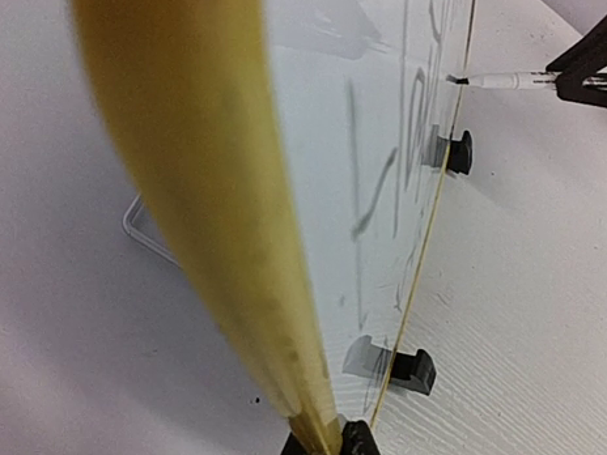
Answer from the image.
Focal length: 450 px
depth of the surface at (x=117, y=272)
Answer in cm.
Approximately 20.3 centimeters
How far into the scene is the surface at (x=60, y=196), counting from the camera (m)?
Approximately 0.211 meters
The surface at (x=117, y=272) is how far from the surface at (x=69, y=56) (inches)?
Approximately 6.1 inches
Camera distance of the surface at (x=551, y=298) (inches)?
Approximately 10.8 inches
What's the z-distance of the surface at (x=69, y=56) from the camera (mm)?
Approximately 253 millimeters
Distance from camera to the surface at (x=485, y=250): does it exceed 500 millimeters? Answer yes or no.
No
